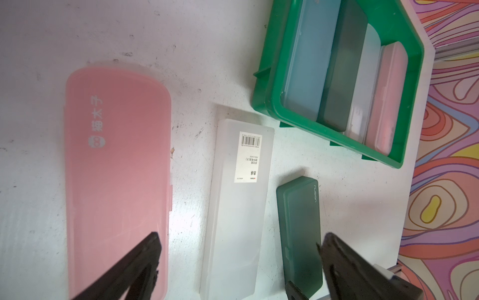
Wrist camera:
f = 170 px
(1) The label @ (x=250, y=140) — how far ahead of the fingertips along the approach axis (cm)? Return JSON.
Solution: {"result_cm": 11.6}
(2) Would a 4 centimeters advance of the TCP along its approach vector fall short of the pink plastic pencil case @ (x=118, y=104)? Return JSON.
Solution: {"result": true}
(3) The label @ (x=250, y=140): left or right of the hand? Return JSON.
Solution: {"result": "right"}
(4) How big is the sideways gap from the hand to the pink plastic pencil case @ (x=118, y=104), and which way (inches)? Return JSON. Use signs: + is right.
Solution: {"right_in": -4.0}
